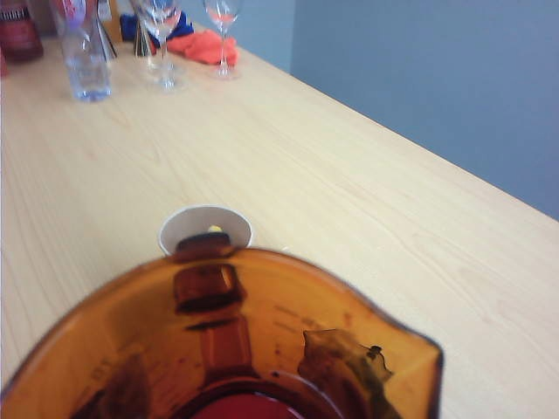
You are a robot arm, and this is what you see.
Q: Checking: how far is the spot at pixel 423,106 from my camera right now? A rough figure will do.
A: approx. 1.9 metres
Q: Checking: how far is the spot at pixel 420,31 from my camera right now? A rough figure will do.
A: approx. 1.8 metres
Q: Checking: how far is the spot at pixel 261,15 from my camera right now? A rough figure will do.
A: approx. 2.3 metres
Q: Checking: how far is the spot at pixel 507,87 from my camera right now? A rough figure will do.
A: approx. 1.5 metres
Q: Checking: how far is the spot at pixel 512,19 from my camera right now? A rough figure will do.
A: approx. 1.4 metres
Q: Checking: how far is the spot at pixel 351,41 from my camera right now? A rough figure will do.
A: approx. 2.1 metres
Q: What is the direct line distance between the spot at pixel 512,19 and the spot at pixel 351,41? A rough figure will do.
A: approx. 0.9 metres
